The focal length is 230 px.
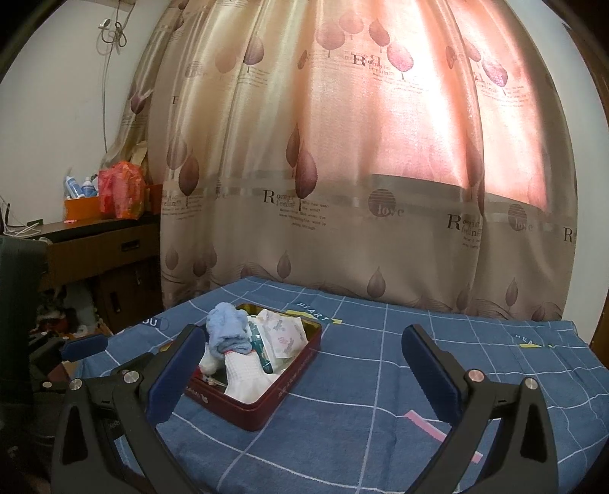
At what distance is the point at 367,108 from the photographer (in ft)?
1.749

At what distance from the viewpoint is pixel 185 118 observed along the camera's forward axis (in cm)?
62.3

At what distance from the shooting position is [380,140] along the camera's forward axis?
550 millimetres

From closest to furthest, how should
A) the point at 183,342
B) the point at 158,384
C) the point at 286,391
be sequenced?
the point at 158,384 < the point at 183,342 < the point at 286,391

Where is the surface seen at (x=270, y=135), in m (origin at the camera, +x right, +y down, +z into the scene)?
(-0.105, -0.390, 0.664)

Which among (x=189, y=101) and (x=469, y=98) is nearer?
(x=469, y=98)

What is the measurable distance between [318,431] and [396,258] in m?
0.490

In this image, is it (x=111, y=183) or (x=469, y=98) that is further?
(x=111, y=183)

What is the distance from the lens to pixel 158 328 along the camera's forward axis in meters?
0.400

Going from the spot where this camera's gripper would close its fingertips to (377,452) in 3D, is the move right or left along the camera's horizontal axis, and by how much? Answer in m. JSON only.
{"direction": "right", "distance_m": 0.084}

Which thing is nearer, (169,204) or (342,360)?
(342,360)

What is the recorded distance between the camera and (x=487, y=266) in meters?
0.512

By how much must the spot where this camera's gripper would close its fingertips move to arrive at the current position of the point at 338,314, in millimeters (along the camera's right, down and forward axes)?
(85, 102, 433)

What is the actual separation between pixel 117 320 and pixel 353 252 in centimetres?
94.5

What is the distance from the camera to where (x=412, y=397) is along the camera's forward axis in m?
0.280

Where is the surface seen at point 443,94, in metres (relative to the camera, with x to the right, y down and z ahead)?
(0.397, -0.465, 0.450)

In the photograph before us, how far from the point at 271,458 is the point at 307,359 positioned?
18.4 cm

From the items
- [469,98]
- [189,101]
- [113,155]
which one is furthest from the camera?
[113,155]

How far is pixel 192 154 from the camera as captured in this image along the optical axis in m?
0.683

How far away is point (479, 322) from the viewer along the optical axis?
504mm

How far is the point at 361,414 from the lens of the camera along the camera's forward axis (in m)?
0.253

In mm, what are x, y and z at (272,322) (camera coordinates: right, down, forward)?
(-50, 102, 363)

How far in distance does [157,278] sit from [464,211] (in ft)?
3.787

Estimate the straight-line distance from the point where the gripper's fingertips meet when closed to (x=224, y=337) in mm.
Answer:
200

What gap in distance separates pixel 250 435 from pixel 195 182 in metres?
0.770

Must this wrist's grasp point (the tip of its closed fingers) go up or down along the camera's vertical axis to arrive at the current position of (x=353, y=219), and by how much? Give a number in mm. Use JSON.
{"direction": "up", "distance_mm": 141}

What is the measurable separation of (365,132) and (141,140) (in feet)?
3.639
